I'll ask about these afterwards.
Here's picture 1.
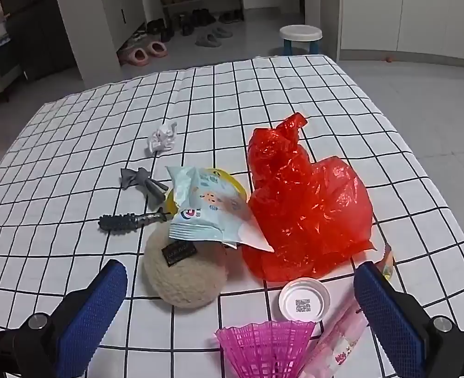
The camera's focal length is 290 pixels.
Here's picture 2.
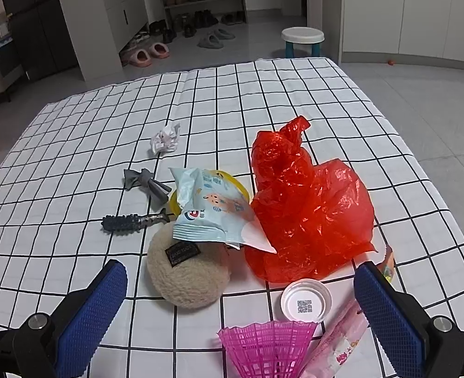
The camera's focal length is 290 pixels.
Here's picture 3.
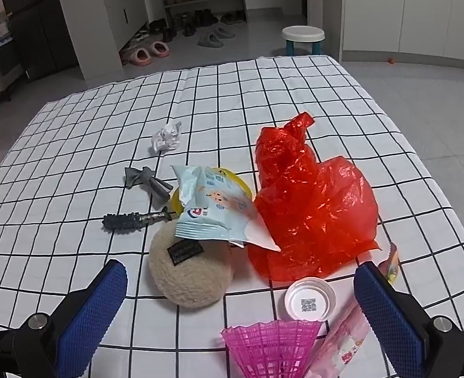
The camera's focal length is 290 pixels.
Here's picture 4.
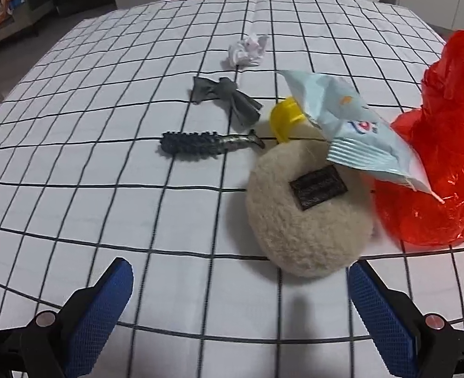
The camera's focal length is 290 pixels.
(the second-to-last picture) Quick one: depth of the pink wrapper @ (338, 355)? 15.0 centimetres
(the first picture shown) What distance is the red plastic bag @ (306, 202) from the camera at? 19.3 centimetres
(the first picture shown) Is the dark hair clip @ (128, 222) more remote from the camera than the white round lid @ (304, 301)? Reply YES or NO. YES
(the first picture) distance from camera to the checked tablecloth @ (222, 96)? 44.7 centimetres
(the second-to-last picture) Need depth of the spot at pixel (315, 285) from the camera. 21.2 centimetres
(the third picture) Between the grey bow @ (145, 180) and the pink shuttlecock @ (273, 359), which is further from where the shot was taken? The grey bow
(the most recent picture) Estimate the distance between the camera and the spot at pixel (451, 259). 13.7 centimetres
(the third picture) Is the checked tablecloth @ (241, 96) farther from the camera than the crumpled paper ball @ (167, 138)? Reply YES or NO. YES
